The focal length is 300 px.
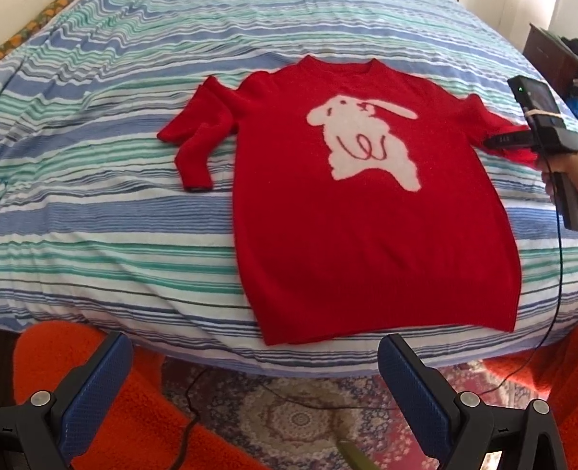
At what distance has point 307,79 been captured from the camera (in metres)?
0.47

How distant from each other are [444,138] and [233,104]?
1.057 feet

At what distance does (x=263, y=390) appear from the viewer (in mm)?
636

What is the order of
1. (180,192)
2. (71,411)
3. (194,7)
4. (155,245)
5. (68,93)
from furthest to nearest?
(194,7) > (68,93) > (180,192) > (155,245) > (71,411)

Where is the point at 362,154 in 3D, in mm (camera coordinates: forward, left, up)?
(363, -95, 103)

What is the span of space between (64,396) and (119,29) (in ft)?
3.23

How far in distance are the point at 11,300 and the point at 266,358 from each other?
1.206ft

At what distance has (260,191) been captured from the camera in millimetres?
328

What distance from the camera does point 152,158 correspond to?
0.38m

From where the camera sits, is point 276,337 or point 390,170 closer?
point 276,337

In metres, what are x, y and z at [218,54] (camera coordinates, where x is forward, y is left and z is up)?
(0.541, 0.139, 0.392)

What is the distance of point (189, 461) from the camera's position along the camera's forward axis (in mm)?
188

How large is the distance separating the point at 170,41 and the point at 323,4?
500 mm

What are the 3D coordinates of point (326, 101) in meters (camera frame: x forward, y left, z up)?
(0.431, -0.063, 0.209)

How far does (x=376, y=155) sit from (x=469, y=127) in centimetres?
21.6

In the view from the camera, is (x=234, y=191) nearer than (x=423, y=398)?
No

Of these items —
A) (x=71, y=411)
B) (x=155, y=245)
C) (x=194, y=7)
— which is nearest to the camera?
(x=71, y=411)

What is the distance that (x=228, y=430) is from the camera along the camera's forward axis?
58.1 cm

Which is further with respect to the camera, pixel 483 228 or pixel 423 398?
pixel 483 228

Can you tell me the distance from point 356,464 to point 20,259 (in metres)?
0.65

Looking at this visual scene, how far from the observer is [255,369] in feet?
0.94

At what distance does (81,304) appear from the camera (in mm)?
265

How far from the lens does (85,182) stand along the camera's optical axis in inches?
14.06
